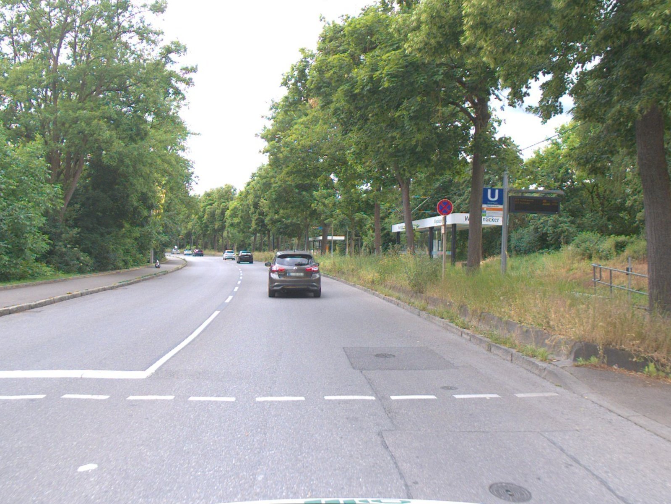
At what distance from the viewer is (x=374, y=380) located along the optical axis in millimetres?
8440

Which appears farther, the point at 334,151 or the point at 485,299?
the point at 334,151

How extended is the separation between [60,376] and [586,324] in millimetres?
6881

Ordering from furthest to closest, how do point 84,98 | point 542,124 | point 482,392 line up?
point 84,98
point 542,124
point 482,392

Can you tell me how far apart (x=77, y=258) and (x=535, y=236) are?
124 ft

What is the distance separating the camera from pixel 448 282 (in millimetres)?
16966

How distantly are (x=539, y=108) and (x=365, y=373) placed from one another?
243 inches

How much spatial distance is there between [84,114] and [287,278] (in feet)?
58.8

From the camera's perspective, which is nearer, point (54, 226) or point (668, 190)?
point (668, 190)

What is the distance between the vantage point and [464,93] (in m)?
16.3

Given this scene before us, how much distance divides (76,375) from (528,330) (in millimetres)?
6642

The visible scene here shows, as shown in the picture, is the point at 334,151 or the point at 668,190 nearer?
the point at 668,190

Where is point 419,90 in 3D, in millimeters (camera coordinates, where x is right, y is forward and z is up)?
(1910, 15504, 3514)

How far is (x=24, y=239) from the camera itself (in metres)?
27.1

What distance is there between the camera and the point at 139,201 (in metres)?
41.5

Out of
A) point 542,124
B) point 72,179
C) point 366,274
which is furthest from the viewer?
point 72,179

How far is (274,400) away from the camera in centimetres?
723

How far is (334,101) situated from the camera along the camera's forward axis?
68.1 feet

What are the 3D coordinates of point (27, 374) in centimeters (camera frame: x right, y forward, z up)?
(-402, 877, -152)

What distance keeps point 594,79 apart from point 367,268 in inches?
775

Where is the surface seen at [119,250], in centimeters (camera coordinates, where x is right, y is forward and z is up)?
(-1404, 4372, 11)

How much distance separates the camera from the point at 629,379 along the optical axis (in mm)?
8076

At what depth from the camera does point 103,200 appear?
1472 inches
